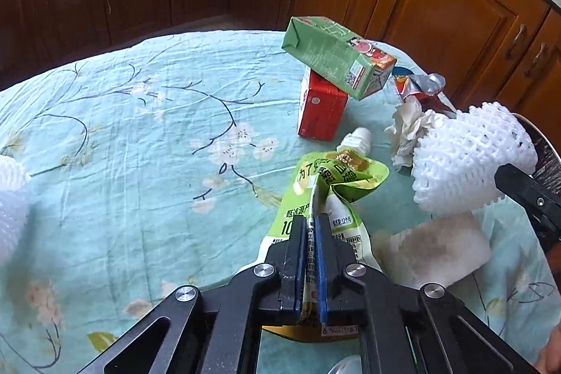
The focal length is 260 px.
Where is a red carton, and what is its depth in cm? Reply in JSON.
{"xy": [320, 113], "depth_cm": 19.5}
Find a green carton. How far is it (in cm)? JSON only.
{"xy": [336, 59], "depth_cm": 18.1}
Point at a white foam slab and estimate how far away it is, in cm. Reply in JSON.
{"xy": [439, 249], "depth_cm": 14.0}
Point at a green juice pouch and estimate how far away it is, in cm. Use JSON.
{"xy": [340, 175], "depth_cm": 14.0}
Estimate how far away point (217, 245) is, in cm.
14.3
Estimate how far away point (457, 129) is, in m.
0.137
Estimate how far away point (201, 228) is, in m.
0.147
